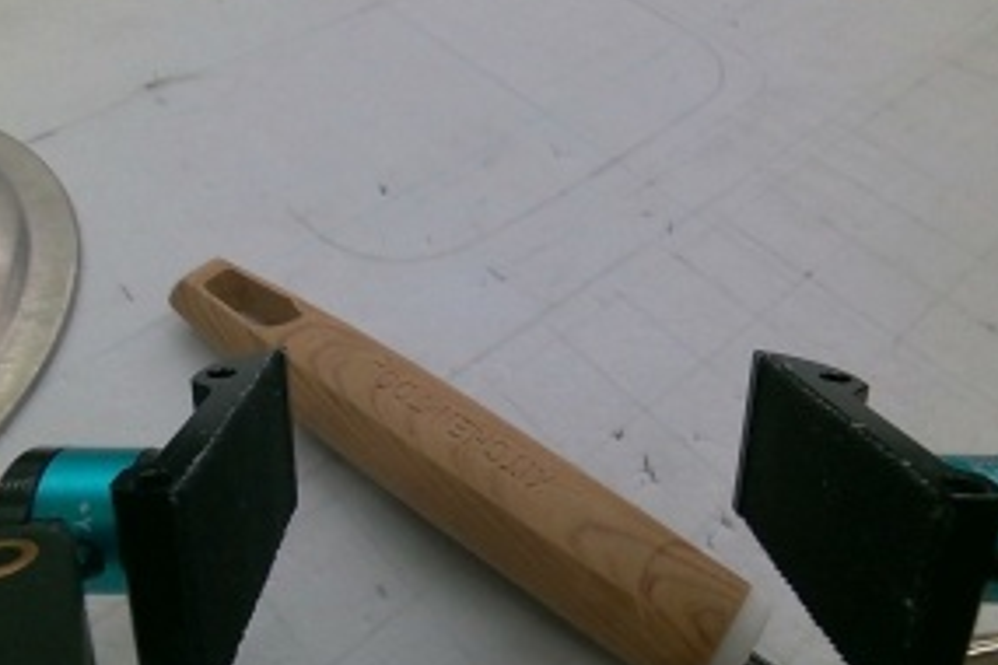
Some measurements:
The wooden handle is roughly 2 centimetres across.
The length of the wooden handle is about 12 centimetres.
